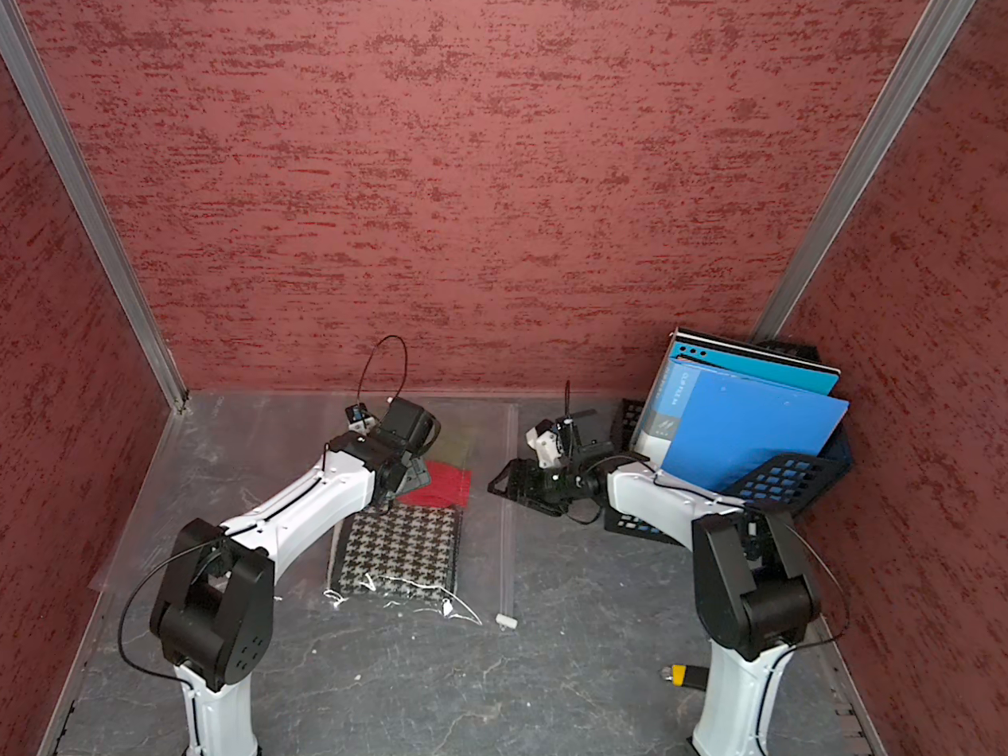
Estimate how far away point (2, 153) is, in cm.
75.5
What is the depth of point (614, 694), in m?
0.850
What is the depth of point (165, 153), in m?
0.876
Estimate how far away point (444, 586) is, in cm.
91.0
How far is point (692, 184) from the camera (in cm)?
91.0
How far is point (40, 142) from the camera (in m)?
0.834
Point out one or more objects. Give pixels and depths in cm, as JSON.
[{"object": "teal notebook", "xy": [706, 350], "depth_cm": 87.6}]
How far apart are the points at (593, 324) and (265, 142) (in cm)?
65.3
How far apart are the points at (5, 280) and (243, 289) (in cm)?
37.9
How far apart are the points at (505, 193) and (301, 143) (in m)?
0.321
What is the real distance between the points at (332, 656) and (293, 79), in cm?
83.4
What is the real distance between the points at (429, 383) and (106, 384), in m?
0.615
